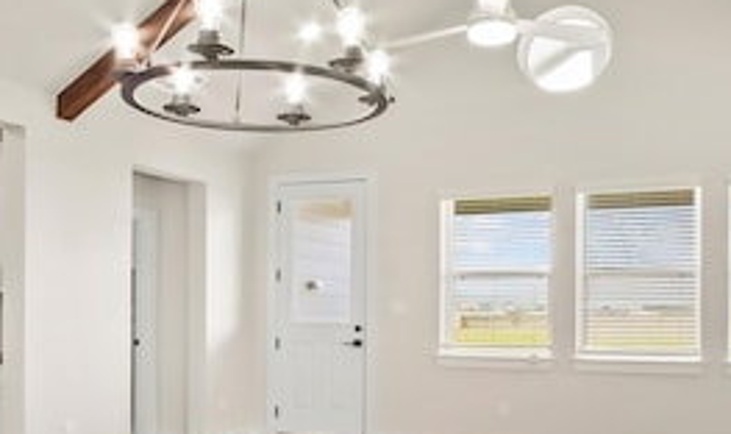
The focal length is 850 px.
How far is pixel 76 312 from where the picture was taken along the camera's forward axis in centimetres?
600

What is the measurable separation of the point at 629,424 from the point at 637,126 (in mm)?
2361

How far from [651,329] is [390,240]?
7.68 feet

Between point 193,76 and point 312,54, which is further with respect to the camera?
point 312,54

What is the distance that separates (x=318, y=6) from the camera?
6.64 meters

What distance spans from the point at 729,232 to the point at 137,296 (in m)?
4.99

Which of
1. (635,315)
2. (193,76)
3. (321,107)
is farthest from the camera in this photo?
(321,107)

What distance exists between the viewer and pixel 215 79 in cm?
685

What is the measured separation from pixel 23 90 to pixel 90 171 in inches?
29.4

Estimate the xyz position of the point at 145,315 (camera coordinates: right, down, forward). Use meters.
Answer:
(-1.94, 0.89, 7.60)

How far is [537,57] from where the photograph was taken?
6783 millimetres

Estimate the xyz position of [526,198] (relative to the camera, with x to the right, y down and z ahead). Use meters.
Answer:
(1.36, -0.13, 7.16)

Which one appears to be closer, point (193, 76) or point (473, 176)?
point (193, 76)

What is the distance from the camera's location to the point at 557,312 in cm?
689

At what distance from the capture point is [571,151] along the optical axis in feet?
23.0

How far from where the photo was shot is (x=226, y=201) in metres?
7.76

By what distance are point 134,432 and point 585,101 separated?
15.8 ft

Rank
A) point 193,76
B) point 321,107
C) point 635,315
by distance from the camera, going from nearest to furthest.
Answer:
point 193,76 → point 635,315 → point 321,107

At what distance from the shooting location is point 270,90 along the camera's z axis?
7254mm

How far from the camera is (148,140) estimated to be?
22.3ft

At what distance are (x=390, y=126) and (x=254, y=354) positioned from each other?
8.01 ft

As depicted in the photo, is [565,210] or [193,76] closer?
[193,76]

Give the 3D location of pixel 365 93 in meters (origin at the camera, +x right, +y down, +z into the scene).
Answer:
(0.00, -0.47, 3.43)
